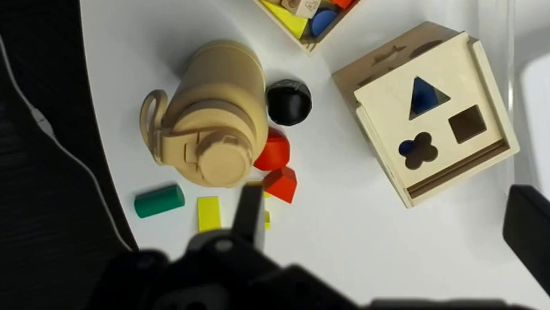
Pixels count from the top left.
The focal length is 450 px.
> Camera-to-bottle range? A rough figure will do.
Looking through the camera, the bottle is about 0.41 metres away.
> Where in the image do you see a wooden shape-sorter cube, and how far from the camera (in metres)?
(436, 118), 0.48 metres
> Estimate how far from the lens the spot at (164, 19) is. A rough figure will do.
Along the camera's viewing axis, the spot at (164, 19) is 0.53 metres out.
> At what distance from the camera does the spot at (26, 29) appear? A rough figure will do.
The range from the camera to the spot at (26, 29) is 1.12 metres.
